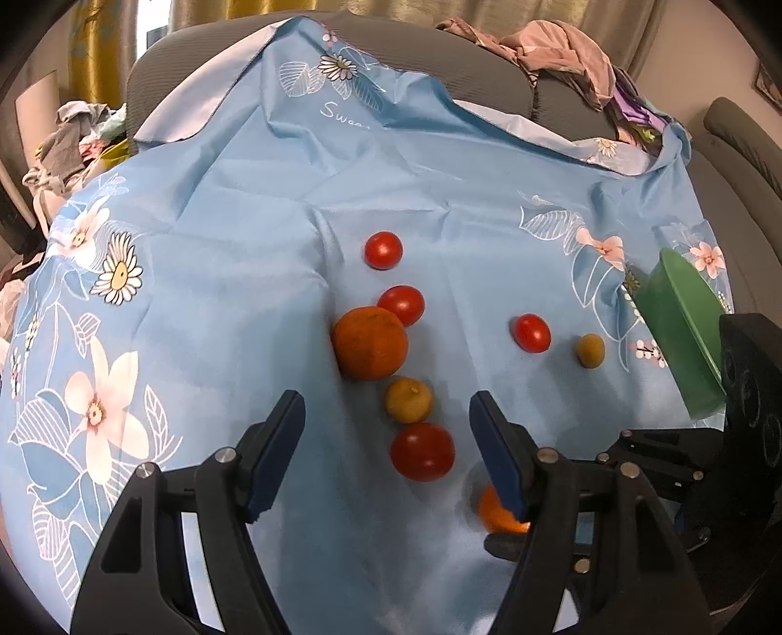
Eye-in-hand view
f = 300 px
### Next, the distance between the small yellow fruit located at 408,400 and the red tomato located at 422,451. Measure in cm. A rough figure will do. Answer in a sentence.
The small yellow fruit located at 408,400 and the red tomato located at 422,451 are 3 centimetres apart.

### is the small yellow fruit located at 408,400 thinner than 5 centimetres across
Reply YES or NO.
YES

